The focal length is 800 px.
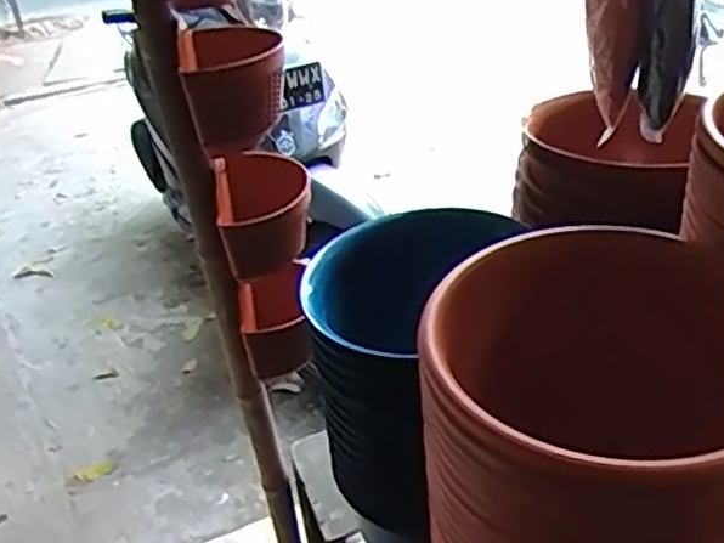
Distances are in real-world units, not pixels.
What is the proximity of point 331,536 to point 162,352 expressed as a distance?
1235 millimetres

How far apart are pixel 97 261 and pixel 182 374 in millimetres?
590

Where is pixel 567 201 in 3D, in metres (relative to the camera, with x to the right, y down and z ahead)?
(0.268, -0.092, 1.032)

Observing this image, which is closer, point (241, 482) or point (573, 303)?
point (573, 303)

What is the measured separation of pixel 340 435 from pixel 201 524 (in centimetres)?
96.6

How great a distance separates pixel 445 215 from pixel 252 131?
0.818 feet

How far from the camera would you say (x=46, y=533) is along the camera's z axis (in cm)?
180.4

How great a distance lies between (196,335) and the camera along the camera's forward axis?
2.353 meters

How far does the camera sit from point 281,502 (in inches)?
53.50

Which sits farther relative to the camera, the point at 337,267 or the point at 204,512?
the point at 204,512

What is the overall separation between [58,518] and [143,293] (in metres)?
0.843

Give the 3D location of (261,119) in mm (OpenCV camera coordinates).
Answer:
(-115, -175, 934)

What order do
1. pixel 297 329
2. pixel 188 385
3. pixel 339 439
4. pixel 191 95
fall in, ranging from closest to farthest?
pixel 191 95 → pixel 339 439 → pixel 297 329 → pixel 188 385

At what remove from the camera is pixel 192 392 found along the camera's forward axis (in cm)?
211.0

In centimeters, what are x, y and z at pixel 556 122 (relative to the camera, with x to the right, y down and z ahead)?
(24.9, -19.1, 101.4)

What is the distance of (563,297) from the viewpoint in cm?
69.1

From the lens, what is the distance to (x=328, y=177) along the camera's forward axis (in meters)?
2.879

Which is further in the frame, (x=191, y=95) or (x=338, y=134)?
(x=338, y=134)

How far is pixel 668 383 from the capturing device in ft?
2.201

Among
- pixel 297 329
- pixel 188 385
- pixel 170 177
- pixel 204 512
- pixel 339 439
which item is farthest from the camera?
pixel 170 177

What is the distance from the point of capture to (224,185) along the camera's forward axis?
3.430 feet

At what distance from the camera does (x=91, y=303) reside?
2.491m

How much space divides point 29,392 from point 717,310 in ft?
6.368
